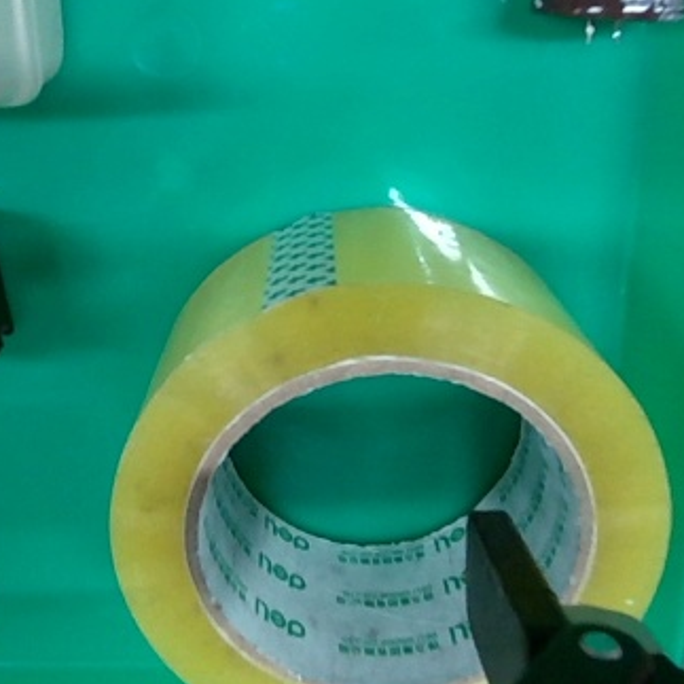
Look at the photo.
Estimate the sideways and vertical offset of the tape at (297,342) from the gripper's line of sight.
A) 1 centimeter right, 4 centimeters down B) 1 centimeter right, 4 centimeters up
Answer: B
Depth of the tape at (297,342) from the viewer?
A) 24 centimeters B) 15 centimeters
Answer: B
